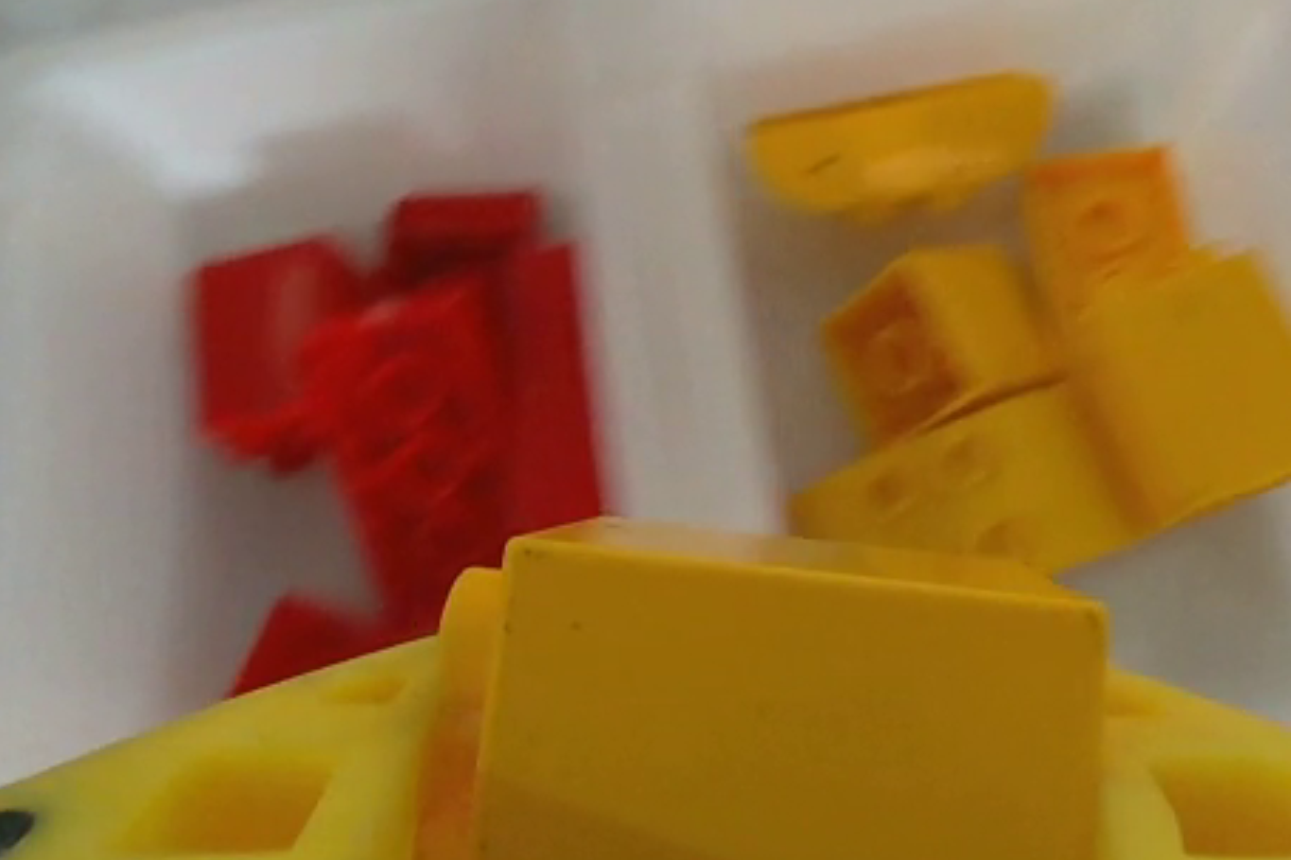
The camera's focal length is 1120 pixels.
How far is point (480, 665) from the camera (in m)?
0.079
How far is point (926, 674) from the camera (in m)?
0.062
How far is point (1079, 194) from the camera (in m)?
0.240
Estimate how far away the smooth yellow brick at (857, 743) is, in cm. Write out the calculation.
True span ≈ 3.4 cm
Edge pixels: (486, 733), (1099, 751)
Apparent span = √((1099 - 486)² + (751 - 733)²) = 613 px
Depth = focal length · true span / apparent span = 1120 · 3.4 / 613 = 6.2 cm
